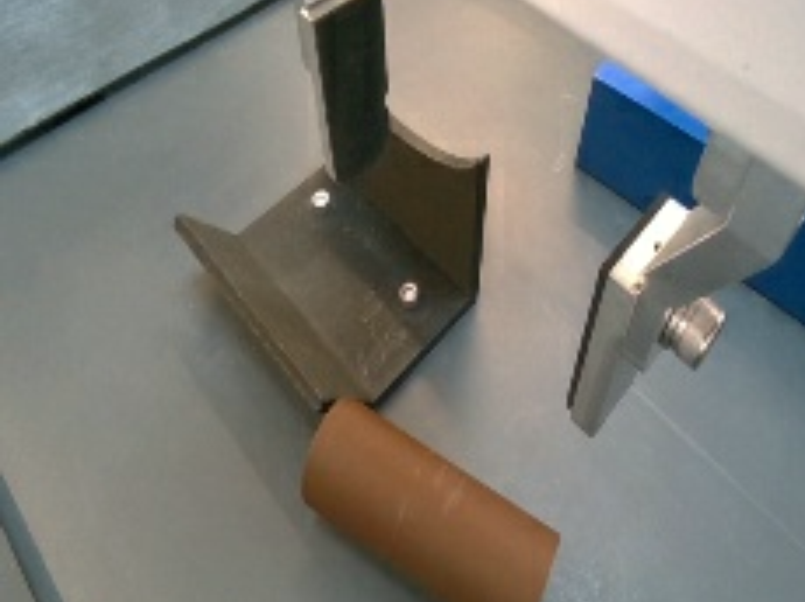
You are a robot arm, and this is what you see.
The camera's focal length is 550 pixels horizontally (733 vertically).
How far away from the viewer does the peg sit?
About 8.1 inches

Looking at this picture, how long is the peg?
About 3.9 inches

